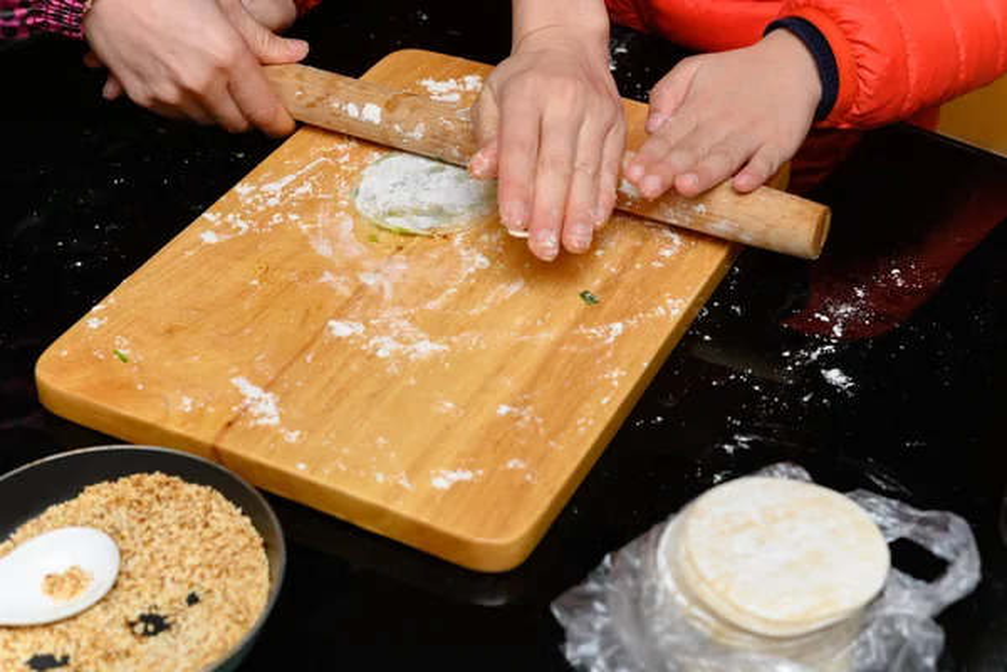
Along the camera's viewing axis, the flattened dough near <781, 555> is 79.2cm out.
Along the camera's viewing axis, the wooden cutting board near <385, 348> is 93.5cm out.
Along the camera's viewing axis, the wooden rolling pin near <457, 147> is 104.5cm out.
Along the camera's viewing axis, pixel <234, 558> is 82.7cm out.
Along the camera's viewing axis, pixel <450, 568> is 85.0cm out.
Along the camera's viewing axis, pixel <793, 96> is 104.0cm out.
